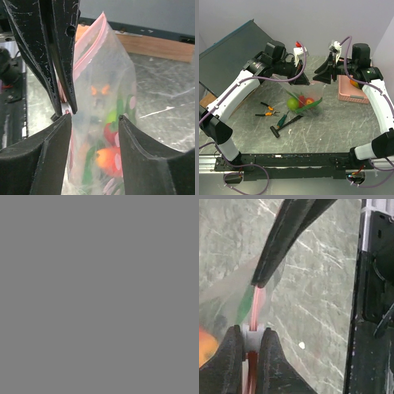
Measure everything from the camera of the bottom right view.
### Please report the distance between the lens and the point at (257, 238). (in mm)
The depth is 525 millimetres.

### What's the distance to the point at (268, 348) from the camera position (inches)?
About 4.5 inches from the camera.

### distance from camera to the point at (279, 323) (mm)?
Somewhere near 501 millimetres.

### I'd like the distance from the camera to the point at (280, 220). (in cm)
The camera is 11.8 centimetres from the point at (280, 220).

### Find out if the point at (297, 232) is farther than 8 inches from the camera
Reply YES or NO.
NO.

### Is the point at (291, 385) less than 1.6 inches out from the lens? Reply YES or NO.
NO.

